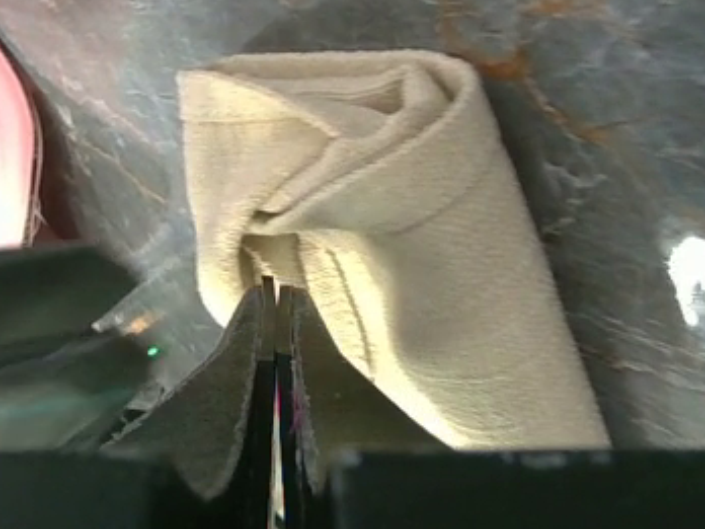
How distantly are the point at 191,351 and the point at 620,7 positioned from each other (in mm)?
277

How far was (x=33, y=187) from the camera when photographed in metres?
0.310

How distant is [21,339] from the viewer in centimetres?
15.4

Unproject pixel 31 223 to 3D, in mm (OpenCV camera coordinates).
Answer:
(-132, -16, 317)

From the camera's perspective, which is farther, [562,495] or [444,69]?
[444,69]

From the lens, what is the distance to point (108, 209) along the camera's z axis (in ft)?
1.070

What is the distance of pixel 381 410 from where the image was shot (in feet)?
0.300

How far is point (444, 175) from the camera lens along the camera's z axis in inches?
4.53

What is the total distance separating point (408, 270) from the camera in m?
0.118

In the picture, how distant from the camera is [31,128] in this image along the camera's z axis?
305 mm

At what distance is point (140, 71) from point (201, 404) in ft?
0.501

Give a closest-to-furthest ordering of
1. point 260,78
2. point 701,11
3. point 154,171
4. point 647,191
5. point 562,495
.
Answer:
1. point 562,495
2. point 701,11
3. point 647,191
4. point 260,78
5. point 154,171

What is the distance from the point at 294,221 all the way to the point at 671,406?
68 millimetres

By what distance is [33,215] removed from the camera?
31.5cm

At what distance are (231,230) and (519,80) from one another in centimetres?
5.1

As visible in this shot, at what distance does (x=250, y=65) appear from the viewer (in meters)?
0.138

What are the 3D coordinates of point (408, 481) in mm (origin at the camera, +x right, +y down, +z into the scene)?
(2, 9, 35)

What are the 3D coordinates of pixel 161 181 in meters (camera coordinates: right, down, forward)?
(-0.063, -0.027, 0.257)

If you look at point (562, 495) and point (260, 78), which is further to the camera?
point (260, 78)

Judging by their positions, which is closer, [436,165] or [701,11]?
[701,11]

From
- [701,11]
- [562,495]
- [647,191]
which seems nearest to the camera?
[562,495]

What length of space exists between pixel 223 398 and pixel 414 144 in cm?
4.5

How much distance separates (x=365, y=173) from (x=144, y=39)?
119mm
